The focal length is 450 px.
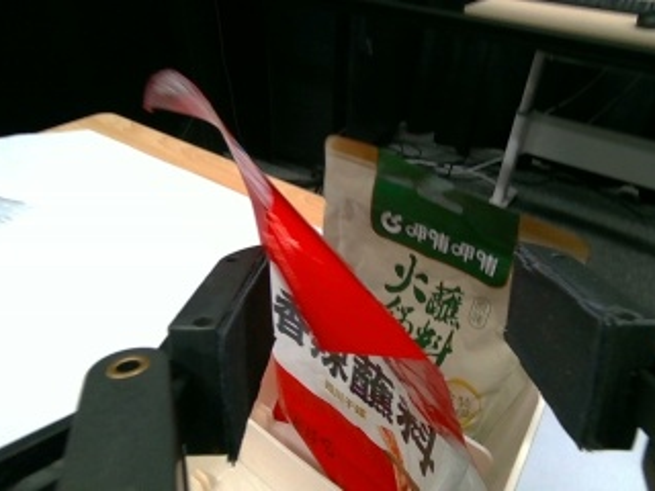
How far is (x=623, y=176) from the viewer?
144.5cm

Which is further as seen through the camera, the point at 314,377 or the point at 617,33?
the point at 617,33

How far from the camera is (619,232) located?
1.620 meters

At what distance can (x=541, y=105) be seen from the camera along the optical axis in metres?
1.672

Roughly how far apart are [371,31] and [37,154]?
4.074ft

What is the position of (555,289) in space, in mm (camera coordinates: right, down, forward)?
(43, 8, 81)

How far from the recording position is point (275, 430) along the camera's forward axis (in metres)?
0.271

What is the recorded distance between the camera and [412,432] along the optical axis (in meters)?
0.167

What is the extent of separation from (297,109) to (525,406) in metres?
1.612

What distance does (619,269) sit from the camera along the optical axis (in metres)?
1.449

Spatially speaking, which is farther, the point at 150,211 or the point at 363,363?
the point at 150,211

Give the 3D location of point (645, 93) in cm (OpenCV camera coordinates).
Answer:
(115.5, -55.4, 153.6)

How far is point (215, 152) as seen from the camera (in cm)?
171.4

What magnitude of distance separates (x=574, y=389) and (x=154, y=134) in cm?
68.5

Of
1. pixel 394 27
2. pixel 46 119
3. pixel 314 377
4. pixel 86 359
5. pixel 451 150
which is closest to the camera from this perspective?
pixel 314 377

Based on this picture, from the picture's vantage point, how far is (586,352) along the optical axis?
71 millimetres
